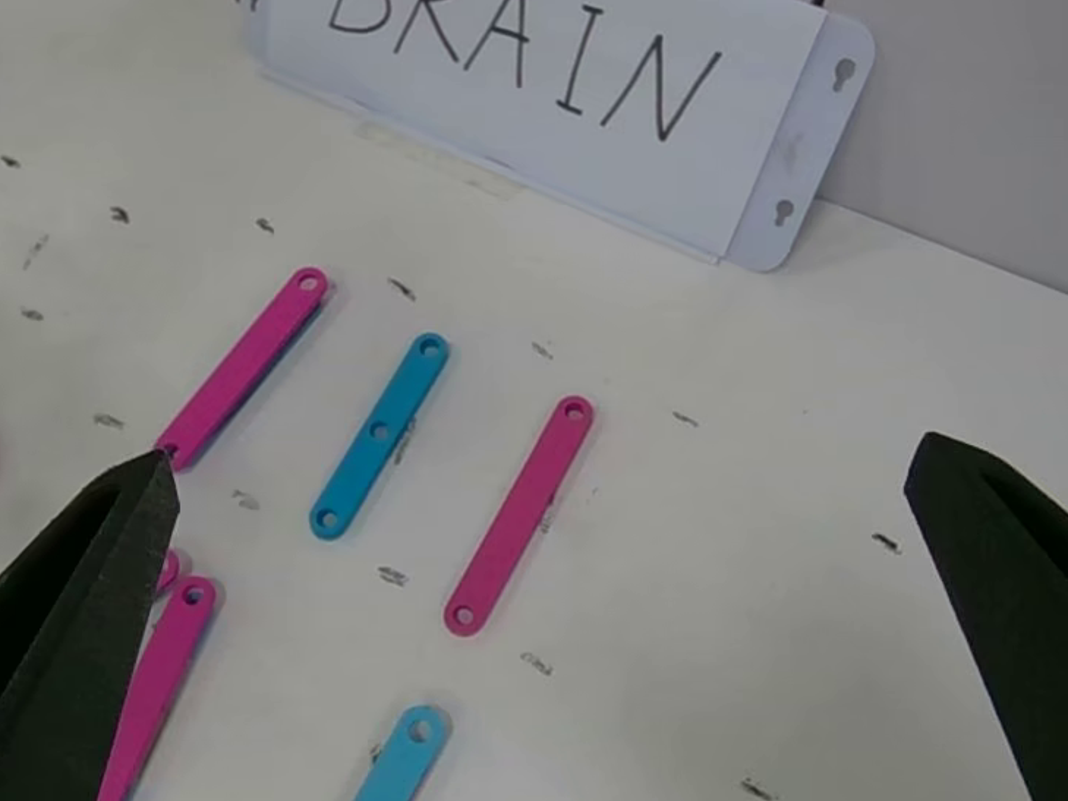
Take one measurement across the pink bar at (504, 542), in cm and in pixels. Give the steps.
Real size ≈ 13.1 cm
Endpoints: (454, 633), (584, 399)
Apparent size = sqrt((584 - 454)^2 + (633 - 399)^2) = 268 px
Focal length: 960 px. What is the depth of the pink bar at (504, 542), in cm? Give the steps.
Distance from the camera = focal length * real size / apparent size = 960 * 13.1 / 268 = 46.9 cm
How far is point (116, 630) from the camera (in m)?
0.11
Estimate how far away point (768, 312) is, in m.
0.48
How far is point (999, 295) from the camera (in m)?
0.47
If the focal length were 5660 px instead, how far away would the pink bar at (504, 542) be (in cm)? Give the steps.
Distance from the camera = focal length * real size / apparent size = 5660 * 13.1 / 268 = 276.7 cm
